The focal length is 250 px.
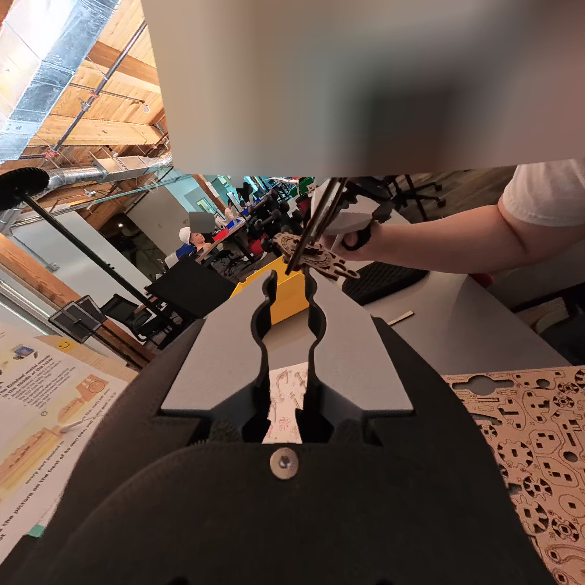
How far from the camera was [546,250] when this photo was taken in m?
0.338

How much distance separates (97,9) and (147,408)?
2.986 meters

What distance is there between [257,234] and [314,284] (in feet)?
16.445

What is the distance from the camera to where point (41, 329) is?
366.3 centimetres

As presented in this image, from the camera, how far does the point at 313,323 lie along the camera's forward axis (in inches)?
4.14

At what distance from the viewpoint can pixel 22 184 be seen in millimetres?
1554

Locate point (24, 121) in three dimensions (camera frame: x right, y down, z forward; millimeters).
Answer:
(-2344, -1496, 2149)

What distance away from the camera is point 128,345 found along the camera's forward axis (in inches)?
102.58

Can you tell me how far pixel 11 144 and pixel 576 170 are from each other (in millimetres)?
3730

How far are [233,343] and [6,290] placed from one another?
534.9 centimetres

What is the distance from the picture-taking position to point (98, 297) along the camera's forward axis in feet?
15.311

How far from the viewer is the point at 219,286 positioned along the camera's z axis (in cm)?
136.3

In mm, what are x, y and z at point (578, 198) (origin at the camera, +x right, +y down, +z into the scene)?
(311, -102, 267)

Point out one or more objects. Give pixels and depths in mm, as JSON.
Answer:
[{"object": "yellow bin", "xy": [288, 297], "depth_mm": 622}, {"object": "printed instruction sheet", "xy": [47, 395], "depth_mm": 389}, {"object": "punched wooden parts sheet", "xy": [522, 443], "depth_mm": 215}, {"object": "small wooden stick", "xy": [400, 318], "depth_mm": 414}, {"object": "grey table", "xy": [443, 332], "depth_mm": 349}]

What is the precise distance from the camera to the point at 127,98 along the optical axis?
4266mm

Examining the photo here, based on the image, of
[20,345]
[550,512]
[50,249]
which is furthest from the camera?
[50,249]

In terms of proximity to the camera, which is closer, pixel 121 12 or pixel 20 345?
pixel 20 345

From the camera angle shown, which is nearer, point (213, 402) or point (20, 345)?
point (213, 402)
